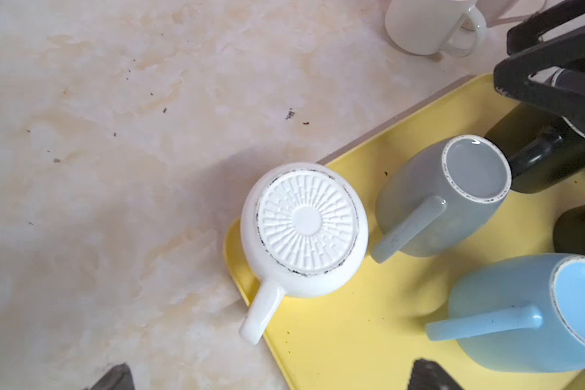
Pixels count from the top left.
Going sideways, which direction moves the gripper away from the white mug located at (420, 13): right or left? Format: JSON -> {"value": "left"}
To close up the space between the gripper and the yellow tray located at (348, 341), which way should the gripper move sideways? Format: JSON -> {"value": "right"}
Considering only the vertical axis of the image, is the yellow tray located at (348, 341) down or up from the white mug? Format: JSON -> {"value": "down"}
